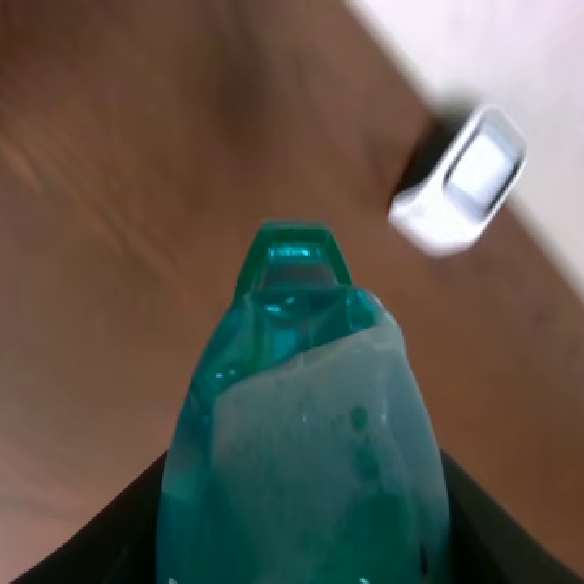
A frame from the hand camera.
the white barcode scanner physical width (centimeters) = 10.4
